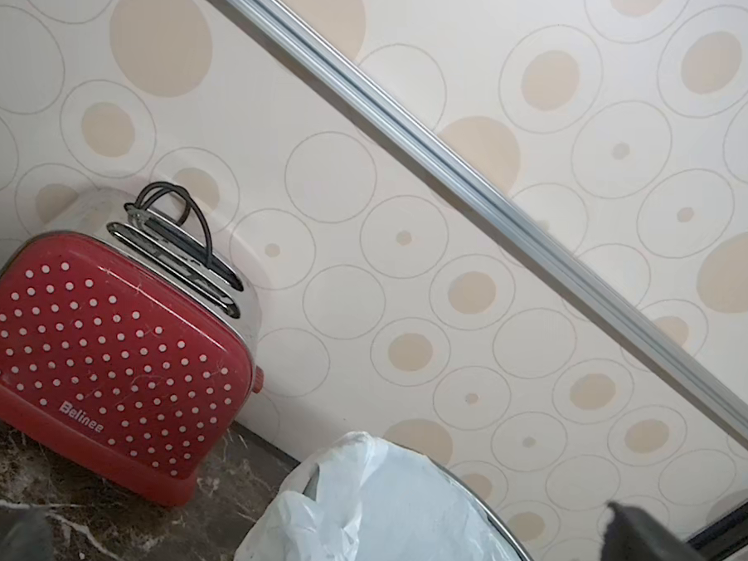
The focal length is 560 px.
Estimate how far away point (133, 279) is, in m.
0.50
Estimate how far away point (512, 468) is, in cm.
80.3
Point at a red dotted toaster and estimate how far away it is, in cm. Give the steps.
Pixel: (101, 353)
Edges: (15, 255), (243, 402)
Size in the image = sqrt((243 - 15)^2 + (402 - 255)^2) = 271 px
Real size ≈ 24.1 cm
Depth = focal length * real size / size in the image = 560 * 24.1 / 271 = 49.8 cm
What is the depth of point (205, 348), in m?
0.52
